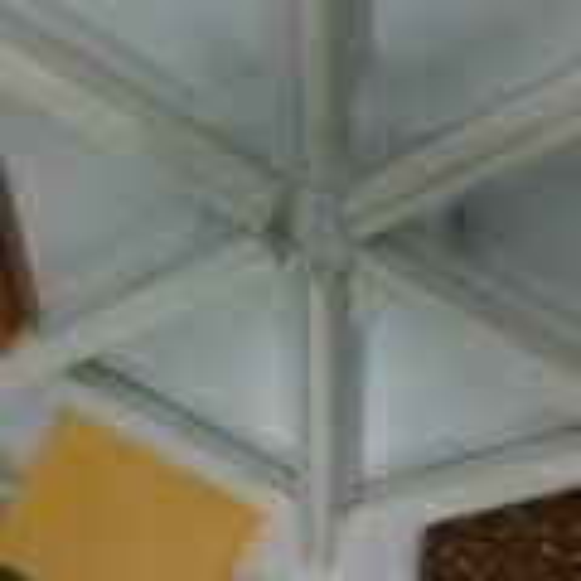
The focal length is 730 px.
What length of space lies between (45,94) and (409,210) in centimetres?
6.9

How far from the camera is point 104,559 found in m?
0.21

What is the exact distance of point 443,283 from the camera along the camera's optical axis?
14.7 centimetres

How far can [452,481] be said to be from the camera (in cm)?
18.1

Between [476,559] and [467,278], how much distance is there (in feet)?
0.27

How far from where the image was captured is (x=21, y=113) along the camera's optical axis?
6.24 inches

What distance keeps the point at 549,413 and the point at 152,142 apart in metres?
0.11

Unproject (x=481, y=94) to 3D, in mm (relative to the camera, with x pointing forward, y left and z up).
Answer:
(135, -30, 40)

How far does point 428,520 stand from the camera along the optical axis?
7.32 inches

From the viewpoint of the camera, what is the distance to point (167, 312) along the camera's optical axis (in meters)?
0.15

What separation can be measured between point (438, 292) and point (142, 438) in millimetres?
92

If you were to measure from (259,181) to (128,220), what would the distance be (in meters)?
0.04

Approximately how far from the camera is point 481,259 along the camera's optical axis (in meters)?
0.15

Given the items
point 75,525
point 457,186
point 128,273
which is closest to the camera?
point 457,186

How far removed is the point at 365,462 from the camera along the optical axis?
191 millimetres

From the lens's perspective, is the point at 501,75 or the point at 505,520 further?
the point at 505,520

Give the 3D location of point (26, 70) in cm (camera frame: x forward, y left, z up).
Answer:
(13.4, 5.2, 4.4)

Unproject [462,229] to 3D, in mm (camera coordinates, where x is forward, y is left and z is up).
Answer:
(152, -31, 17)

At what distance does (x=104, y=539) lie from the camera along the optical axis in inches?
8.27

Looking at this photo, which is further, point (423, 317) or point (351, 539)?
point (351, 539)

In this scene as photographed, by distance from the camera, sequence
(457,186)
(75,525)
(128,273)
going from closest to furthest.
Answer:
1. (457,186)
2. (128,273)
3. (75,525)

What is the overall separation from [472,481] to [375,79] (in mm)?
98
